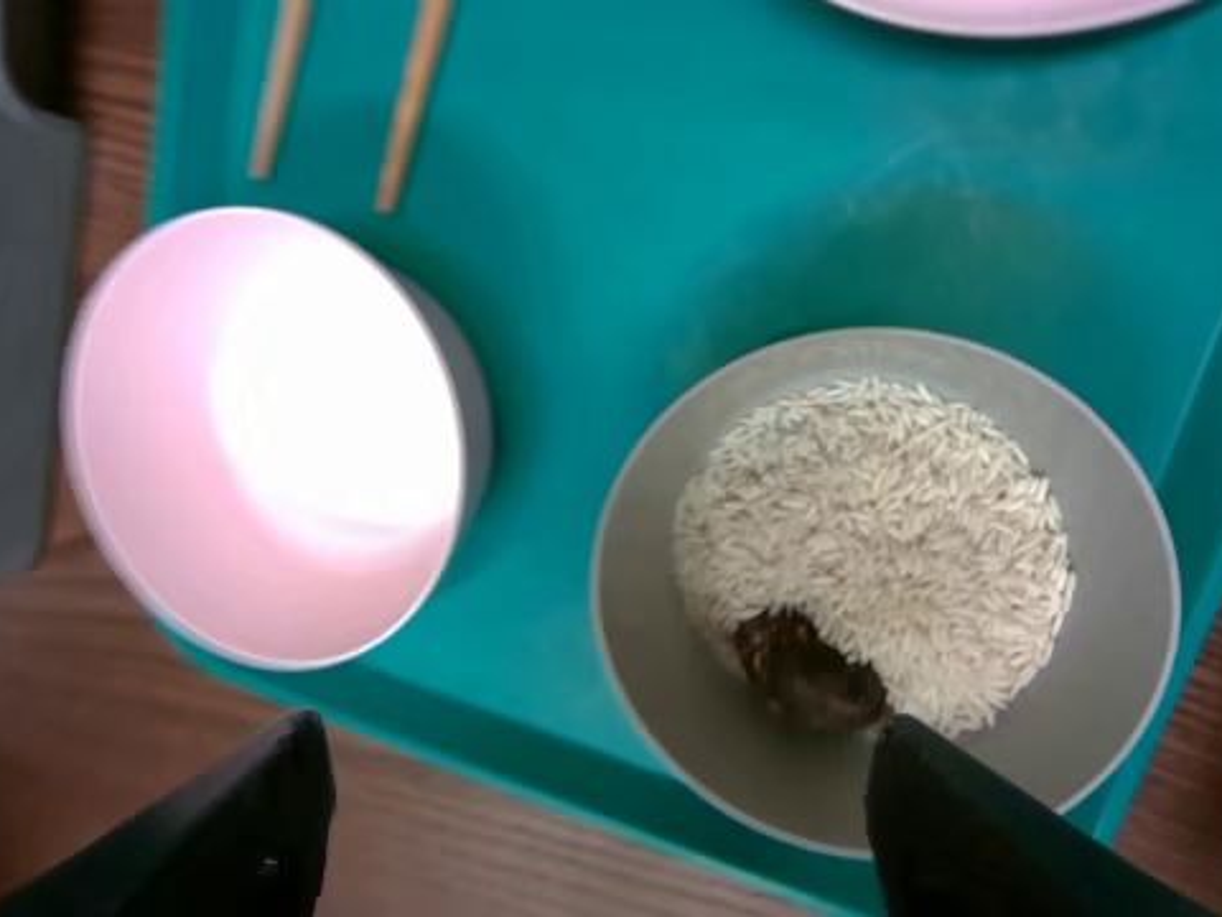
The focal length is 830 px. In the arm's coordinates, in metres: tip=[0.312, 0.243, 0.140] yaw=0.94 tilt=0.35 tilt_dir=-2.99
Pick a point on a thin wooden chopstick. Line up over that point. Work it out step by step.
Thin wooden chopstick: pixel (408, 105)
Where the gripper would land: (721, 501)
Gap right in the image: about -0.090 m
Gap up in the image: about 0.105 m
Image right, in the arm's axes = (cos(yaw), sin(yaw)) = (cos(0.94), sin(0.94)) = (0.590, 0.808)
Image up, in the arm's axes = (-sin(yaw), cos(yaw)) = (-0.808, 0.590)
Move = gap right * image right + gap up * image up = -0.090 * (0.590, 0.808) + 0.105 * (-0.808, 0.590) = (-0.138, -0.011) m
Goal = tip + move = (0.312, 0.243) + (-0.138, -0.011) = (0.174, 0.232) m
Length of the move = sqrt((-0.138)^2 + (-0.011)^2) = 0.138 m
Lined up already (within 0.02 m)? 0.138 >= 0.02, so no
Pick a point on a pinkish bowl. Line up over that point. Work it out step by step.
Pinkish bowl: pixel (278, 408)
Where the gripper would land: (721, 501)
Gap right in the image: about -0.134 m
Gap up in the image: about 0.020 m
Image right, in the arm's axes = (cos(yaw), sin(yaw)) = (cos(0.94), sin(0.94)) = (0.590, 0.808)
Image up, in the arm's axes = (-sin(yaw), cos(yaw)) = (-0.808, 0.590)
Move = gap right * image right + gap up * image up = -0.134 * (0.590, 0.808) + 0.020 * (-0.808, 0.590) = (-0.095, -0.096) m
Goal = tip + move = (0.312, 0.243) + (-0.095, -0.096) = (0.217, 0.147) m
Length of the move = sqrt((-0.095)^2 + (-0.096)^2) = 0.135 m
Lined up already (within 0.02 m)? 0.135 >= 0.02, so no
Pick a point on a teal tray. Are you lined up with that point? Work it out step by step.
Teal tray: pixel (724, 177)
Where the gripper would land: (721, 501)
Gap right in the image: about -0.003 m
Gap up in the image: about 0.083 m
Image right, in the arm's axes = (cos(yaw), sin(yaw)) = (cos(0.94), sin(0.94)) = (0.590, 0.808)
Image up, in the arm's axes = (-sin(yaw), cos(yaw)) = (-0.808, 0.590)
Move = gap right * image right + gap up * image up = -0.003 * (0.590, 0.808) + 0.083 * (-0.808, 0.590) = (-0.069, 0.047) m
Goal = tip + move = (0.312, 0.243) + (-0.069, 0.047) = (0.243, 0.290) m
Length of the move = sqrt((-0.069)^2 + 0.047^2) = 0.083 m
Lined up (within 0.02 m)? 0.083 >= 0.02, so no
